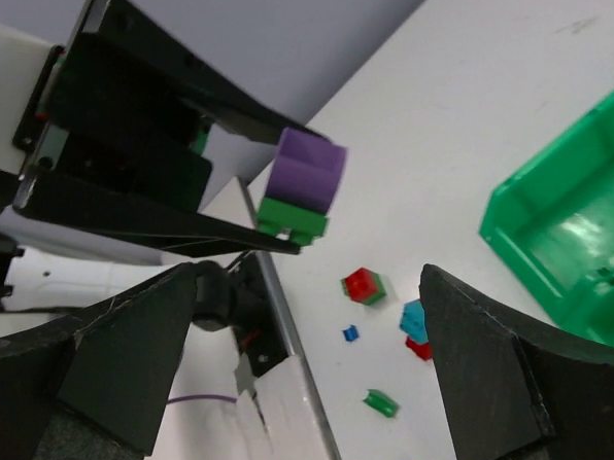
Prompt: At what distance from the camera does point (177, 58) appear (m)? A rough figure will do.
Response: 0.19 metres

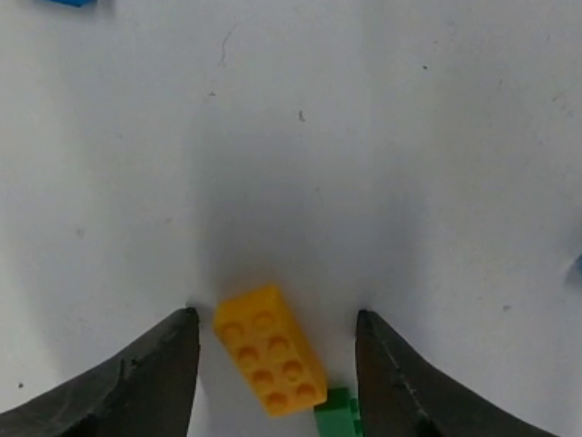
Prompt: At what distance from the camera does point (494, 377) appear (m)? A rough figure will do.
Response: 0.15 metres

